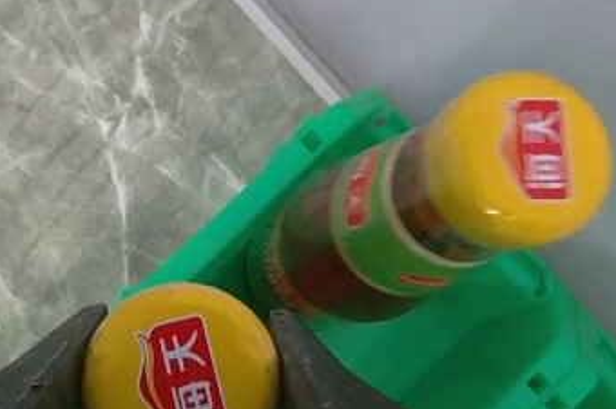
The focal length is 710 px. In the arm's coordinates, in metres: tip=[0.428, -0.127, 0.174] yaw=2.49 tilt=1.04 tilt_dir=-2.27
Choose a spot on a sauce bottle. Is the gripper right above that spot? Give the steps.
Sauce bottle: pixel (182, 384)
Going straight down, the gripper lands at: (185, 327)
Error right in the picture ≈ -0.002 m
Error up in the picture ≈ -0.011 m
Picture right, in the arm's axes = (cos(yaw), sin(yaw)) = (cos(2.49), sin(2.49)) = (-0.795, 0.606)
Picture up, in the arm's axes = (-sin(yaw), cos(yaw)) = (-0.606, -0.795)
Move = error right · picture right + error up · picture up = -0.002 · (-0.795, 0.606) + (-0.011) · (-0.606, -0.795) = (0.008, 0.008) m
Goal = tip + move = (0.428, -0.127) + (0.008, 0.008) = (0.436, -0.119) m
Distance to move = √(0.008² + 0.008²) = 0.011 m
Lined up (within 0.02 m)? 0.011 < 0.02, so yes
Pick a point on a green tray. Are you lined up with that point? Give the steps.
Green tray: pixel (569, 375)
Going straight down, the gripper lands at: (185, 327)
Error right in the picture ≈ 0.133 m
Error up in the picture ≈ -0.012 m
Picture right, in the arm's axes = (cos(yaw), sin(yaw)) = (cos(2.49), sin(2.49)) = (-0.795, 0.606)
Picture up, in the arm's axes = (-sin(yaw), cos(yaw)) = (-0.606, -0.795)
Move = error right · picture right + error up · picture up = 0.133 · (-0.795, 0.606) + (-0.012) · (-0.606, -0.795) = (-0.098, 0.090) m
Goal = tip + move = (0.428, -0.127) + (-0.098, 0.090) = (0.330, -0.037) m
Distance to move = √((-0.098)² + 0.090²) = 0.133 m
Lined up (within 0.02 m)? 0.133 ≥ 0.02, so no
